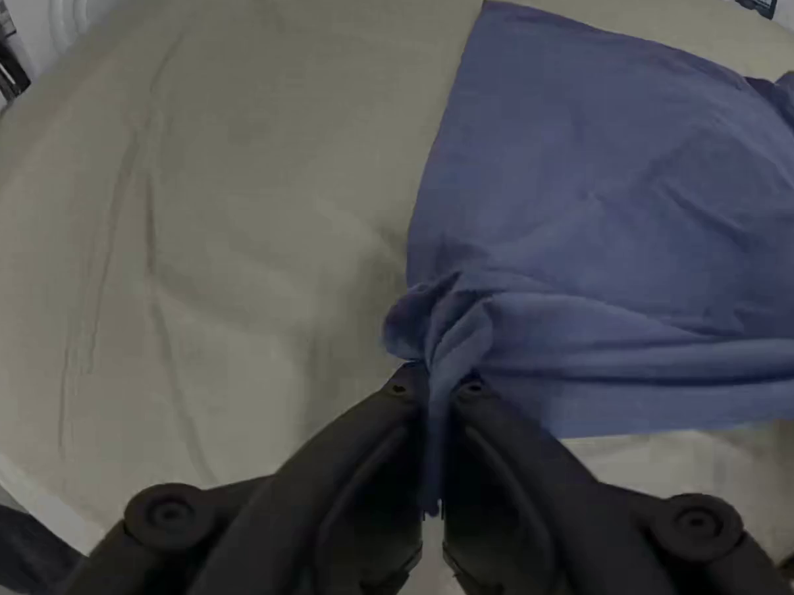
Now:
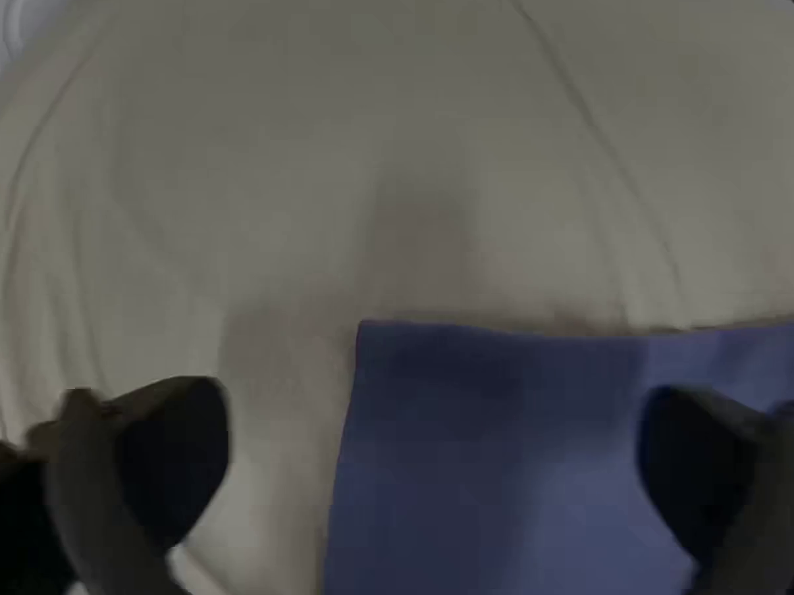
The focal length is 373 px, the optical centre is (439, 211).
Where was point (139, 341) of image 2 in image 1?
[308, 121]
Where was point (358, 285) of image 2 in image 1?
[433, 94]
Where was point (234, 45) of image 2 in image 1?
[331, 13]
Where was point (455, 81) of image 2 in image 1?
[469, 32]
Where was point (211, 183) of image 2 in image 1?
[343, 65]
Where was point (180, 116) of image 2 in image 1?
[309, 41]
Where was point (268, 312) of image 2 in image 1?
[389, 103]
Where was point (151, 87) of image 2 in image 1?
[278, 30]
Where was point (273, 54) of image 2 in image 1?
[361, 18]
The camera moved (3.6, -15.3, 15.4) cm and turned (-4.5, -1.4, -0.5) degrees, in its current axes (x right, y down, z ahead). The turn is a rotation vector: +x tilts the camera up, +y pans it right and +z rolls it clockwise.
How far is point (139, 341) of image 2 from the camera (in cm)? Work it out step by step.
Same point in image 1: (308, 121)
Lens distortion: too large to triangulate
Depth by eye: about 12.4 cm
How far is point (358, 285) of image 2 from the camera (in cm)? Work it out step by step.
Same point in image 1: (433, 94)
Lens distortion: small
Without the rotation = (433, 94) rotated by (4.5, 1.4, 0.5) degrees = (443, 61)
Parallax in y = 61 - 285 = -224 px
Pixels from centre = 61 - 211 = -150 px
Depth = (focal length * move down - pixels from centre * move ahead) / parallax = (373 * (-15.3) - (-150) * 15.4) / (-224) = (-5706.9 - (-2310)) / (-224) = -3396.9 / (-224) = 15.2 cm
